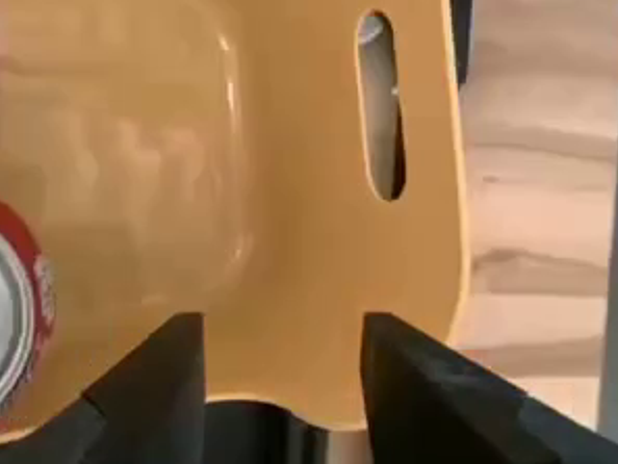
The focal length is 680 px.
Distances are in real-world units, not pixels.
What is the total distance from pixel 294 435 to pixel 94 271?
114 millimetres

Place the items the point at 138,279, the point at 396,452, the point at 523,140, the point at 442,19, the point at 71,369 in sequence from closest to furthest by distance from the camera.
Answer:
1. the point at 396,452
2. the point at 442,19
3. the point at 71,369
4. the point at 138,279
5. the point at 523,140

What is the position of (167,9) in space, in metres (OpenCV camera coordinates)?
(-0.055, -0.086, 0.257)

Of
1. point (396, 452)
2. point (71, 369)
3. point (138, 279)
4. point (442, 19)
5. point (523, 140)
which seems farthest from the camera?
point (523, 140)

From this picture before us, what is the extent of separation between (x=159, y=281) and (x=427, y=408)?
0.641 ft

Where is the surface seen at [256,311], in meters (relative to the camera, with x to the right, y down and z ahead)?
(-0.021, 0.030, 0.259)

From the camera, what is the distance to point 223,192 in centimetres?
27.1

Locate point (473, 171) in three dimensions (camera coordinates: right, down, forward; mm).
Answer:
(76, -29, 334)

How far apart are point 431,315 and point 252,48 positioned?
0.411 ft

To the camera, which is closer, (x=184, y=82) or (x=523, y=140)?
(x=184, y=82)

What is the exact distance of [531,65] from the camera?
34.9 centimetres

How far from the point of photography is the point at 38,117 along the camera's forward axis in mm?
241

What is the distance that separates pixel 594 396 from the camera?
1.260ft

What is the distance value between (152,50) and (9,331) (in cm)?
14.8

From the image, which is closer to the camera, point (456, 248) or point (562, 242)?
point (456, 248)

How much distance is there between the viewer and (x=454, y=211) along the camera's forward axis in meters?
0.19

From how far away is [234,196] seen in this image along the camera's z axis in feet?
0.89

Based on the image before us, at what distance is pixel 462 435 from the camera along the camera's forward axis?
0.07 m

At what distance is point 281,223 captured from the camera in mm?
265

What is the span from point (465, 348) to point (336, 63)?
0.17 meters

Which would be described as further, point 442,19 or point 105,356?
point 105,356

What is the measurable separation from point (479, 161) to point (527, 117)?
37 mm

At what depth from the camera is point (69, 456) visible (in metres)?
0.06
